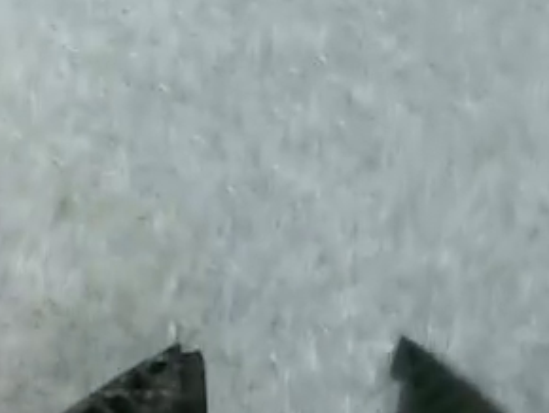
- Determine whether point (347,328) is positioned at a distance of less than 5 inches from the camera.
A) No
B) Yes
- A
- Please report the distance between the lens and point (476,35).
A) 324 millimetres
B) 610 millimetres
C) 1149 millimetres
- A
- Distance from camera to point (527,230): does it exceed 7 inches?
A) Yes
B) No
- A
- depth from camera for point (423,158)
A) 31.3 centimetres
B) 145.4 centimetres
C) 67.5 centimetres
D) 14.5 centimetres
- A
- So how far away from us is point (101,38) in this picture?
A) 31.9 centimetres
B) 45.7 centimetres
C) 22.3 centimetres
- A
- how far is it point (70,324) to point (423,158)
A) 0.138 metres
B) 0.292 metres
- A
